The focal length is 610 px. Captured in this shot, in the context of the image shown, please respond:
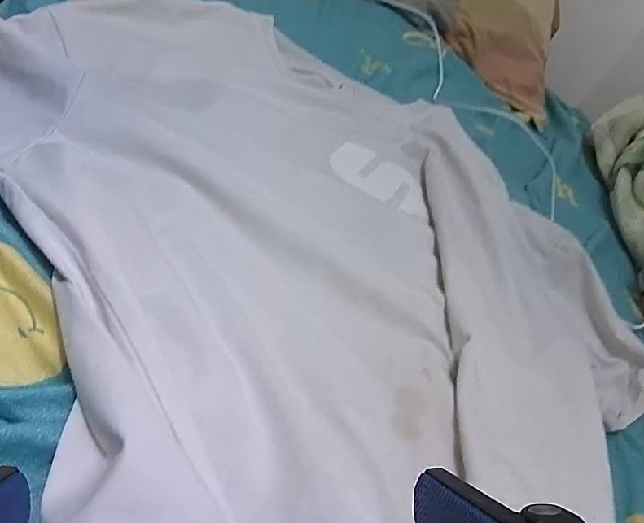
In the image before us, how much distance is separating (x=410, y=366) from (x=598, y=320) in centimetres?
31.6

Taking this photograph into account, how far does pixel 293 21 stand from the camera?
0.647 m

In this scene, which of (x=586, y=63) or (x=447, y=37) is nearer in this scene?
(x=447, y=37)

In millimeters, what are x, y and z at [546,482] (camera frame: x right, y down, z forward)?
(143, 131, 339)

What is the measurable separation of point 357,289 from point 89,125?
188 mm

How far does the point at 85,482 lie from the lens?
0.199 metres

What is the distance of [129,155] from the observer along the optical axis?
0.338m

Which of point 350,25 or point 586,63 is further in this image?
point 586,63

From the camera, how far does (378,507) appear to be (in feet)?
0.863

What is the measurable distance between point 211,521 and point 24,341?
0.111 meters

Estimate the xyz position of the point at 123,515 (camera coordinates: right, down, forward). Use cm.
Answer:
(-7.0, 9.1, 19.6)

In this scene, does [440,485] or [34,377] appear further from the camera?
[34,377]

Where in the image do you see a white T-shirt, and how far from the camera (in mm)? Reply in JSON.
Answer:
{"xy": [234, 250], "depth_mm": 338}

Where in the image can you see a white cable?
(439, 71)

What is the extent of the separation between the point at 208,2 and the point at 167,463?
16.94 inches

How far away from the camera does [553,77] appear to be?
1.395m

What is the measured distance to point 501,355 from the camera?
394 millimetres

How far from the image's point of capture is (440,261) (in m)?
0.426

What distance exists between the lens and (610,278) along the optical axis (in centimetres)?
71.2
